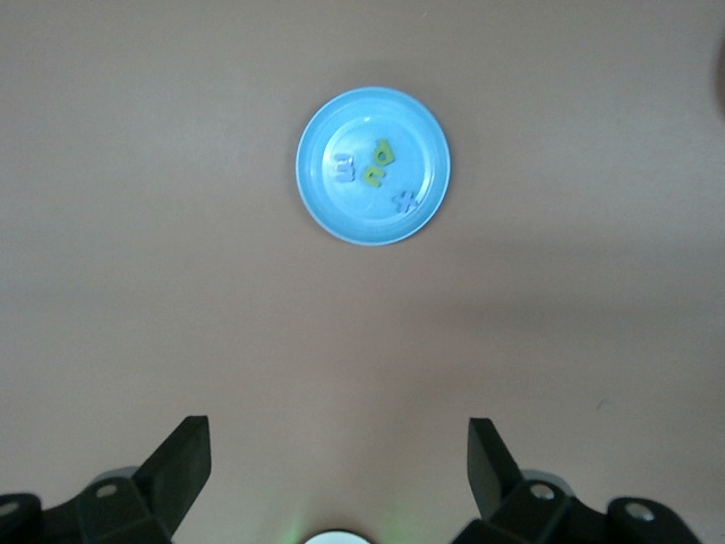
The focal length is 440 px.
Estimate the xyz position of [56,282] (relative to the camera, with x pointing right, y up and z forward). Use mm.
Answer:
(-456, -9, 640)

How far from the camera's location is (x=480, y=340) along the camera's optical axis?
637 millimetres

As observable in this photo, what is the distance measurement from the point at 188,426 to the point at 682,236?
2.225ft

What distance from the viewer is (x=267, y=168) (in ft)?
1.95

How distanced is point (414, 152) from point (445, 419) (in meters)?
0.40

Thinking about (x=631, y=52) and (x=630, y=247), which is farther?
(x=630, y=247)

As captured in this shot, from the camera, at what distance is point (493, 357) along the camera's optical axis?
64.2cm

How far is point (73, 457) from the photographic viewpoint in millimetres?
700

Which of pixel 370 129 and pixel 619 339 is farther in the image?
pixel 619 339

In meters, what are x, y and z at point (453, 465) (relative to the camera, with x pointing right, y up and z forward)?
(0.136, -0.293, 0.681)

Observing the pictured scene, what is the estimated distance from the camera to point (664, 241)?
1.966 feet

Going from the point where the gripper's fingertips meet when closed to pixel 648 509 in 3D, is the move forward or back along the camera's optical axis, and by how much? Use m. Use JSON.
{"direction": "back", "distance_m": 0.070}

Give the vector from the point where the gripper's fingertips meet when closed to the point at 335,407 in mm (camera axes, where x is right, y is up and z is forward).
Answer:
(-36, -136, 503)

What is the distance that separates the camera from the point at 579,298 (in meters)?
0.62

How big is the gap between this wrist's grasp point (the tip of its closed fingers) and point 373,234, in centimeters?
44.8

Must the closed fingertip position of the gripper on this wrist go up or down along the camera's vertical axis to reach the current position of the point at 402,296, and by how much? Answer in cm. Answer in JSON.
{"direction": "up", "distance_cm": 3.4}

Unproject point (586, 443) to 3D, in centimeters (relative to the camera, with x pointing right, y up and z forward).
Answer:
(33.7, -25.5, 66.6)

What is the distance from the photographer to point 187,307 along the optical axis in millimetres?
641

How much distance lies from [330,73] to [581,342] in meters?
0.51

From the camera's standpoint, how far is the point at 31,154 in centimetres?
60.1

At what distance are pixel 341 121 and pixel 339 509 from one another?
59.3 centimetres

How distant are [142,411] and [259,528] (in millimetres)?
272

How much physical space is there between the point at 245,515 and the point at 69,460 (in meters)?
0.29

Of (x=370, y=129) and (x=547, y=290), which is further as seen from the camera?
(x=547, y=290)

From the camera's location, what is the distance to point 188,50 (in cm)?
56.7
